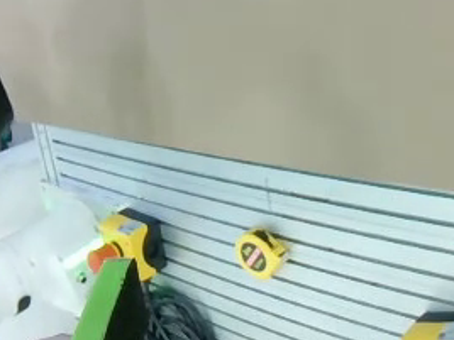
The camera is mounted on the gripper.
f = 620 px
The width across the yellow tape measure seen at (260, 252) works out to 5.9 cm.
